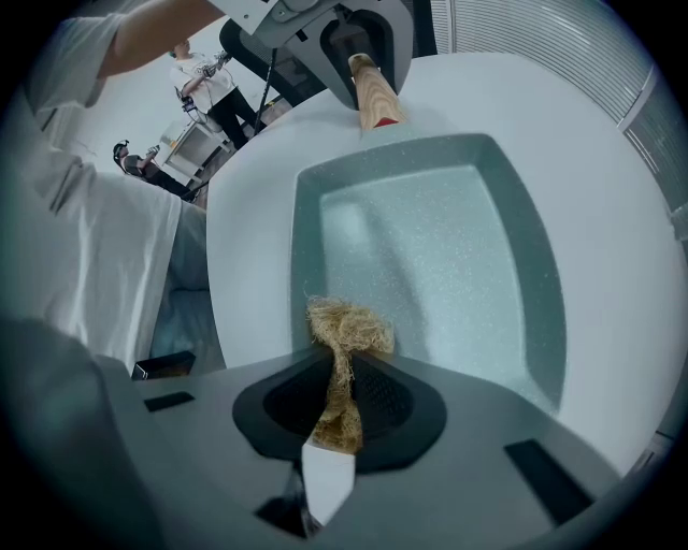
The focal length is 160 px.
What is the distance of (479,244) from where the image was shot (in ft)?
0.31

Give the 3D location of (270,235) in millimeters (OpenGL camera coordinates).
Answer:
(-80, 38, -158)

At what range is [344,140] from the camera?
149 mm

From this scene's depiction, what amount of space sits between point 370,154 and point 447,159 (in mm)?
60

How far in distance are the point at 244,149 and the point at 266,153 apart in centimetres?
7.7

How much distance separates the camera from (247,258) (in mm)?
164

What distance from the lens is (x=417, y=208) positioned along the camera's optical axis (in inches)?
4.35

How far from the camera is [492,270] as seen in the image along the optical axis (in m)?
0.09

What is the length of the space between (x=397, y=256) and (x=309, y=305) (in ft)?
0.24

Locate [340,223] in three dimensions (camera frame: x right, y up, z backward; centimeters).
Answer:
(-0.5, 3.8, -12.6)

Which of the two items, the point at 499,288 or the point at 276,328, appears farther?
the point at 276,328

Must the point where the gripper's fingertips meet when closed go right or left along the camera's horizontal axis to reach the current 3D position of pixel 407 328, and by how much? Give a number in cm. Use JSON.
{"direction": "right", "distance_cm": 4.7}

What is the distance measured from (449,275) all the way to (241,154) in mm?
347

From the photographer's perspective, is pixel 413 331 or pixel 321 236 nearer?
pixel 413 331

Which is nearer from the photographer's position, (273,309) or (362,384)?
(362,384)

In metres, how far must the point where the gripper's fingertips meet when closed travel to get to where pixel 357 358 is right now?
0.02

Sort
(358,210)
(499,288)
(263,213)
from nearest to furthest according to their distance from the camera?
(499,288), (358,210), (263,213)

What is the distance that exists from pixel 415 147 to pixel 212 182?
0.35m

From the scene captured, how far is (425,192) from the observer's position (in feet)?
0.36

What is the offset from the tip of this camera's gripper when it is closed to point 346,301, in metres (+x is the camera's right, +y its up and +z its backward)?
(0.007, 0.032, -0.008)

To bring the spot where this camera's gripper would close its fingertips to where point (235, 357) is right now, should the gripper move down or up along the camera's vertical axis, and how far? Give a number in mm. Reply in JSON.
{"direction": "down", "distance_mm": 39}

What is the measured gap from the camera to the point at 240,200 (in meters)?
0.19

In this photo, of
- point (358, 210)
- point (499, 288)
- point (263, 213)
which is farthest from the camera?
point (263, 213)

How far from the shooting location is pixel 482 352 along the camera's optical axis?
0.08m

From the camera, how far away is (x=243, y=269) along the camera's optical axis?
0.536 ft

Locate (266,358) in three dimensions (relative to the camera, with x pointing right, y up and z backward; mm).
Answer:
(-76, -81, -134)

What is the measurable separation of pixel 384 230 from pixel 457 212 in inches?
2.21
